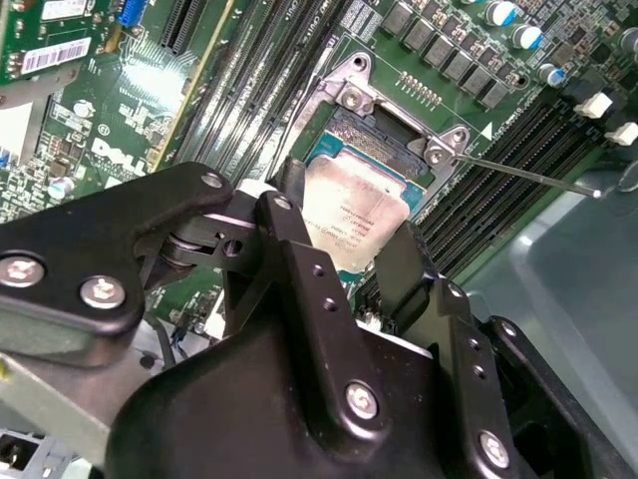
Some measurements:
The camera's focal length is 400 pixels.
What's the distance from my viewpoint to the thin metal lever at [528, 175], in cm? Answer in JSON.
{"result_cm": 13.8}
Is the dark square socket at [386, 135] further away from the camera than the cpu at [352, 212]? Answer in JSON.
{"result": true}
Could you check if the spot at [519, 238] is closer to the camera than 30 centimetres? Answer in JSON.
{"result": true}
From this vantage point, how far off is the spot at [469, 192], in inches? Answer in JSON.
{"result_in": 7.6}
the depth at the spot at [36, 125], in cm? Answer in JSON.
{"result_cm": 17.6}
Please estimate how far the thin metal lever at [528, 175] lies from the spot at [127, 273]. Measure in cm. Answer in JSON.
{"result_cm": 13.1}
